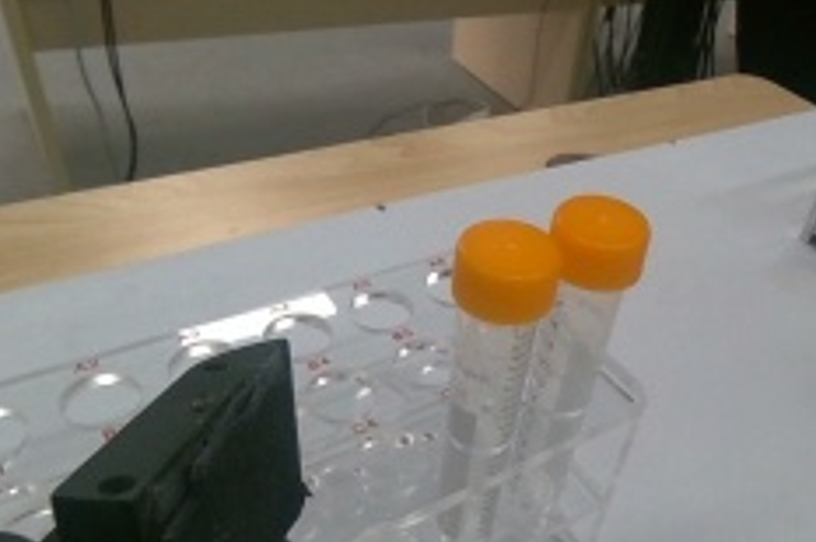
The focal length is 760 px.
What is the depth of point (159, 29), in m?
1.321
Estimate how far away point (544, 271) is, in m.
0.143
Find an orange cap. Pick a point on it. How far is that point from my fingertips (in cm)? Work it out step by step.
Where the fingertips would meet: at (575, 388), depth ≈ 11.2 cm
Orange cap: at (604, 232), depth ≈ 15.5 cm
Forward = object depth − fingertip depth = 15.5 − 11.2 = 4.3 cm
Right of the fingertips ≈ 1.0 cm
Down from the fingertips ≈ -3.1 cm
Distance = √(forward² + right² + down²) = √(4.3² + 1.0² + (-3.1)²) = 5.4 cm
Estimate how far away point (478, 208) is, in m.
0.386
